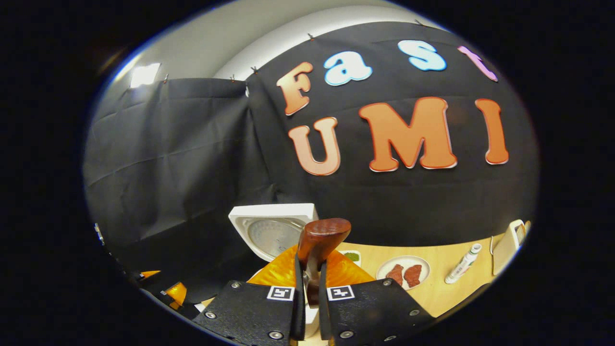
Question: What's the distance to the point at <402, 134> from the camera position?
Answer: about 495 millimetres

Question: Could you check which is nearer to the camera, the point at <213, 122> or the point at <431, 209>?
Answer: the point at <431, 209>

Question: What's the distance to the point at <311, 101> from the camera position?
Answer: about 710 millimetres

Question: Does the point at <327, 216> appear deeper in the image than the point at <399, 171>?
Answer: yes

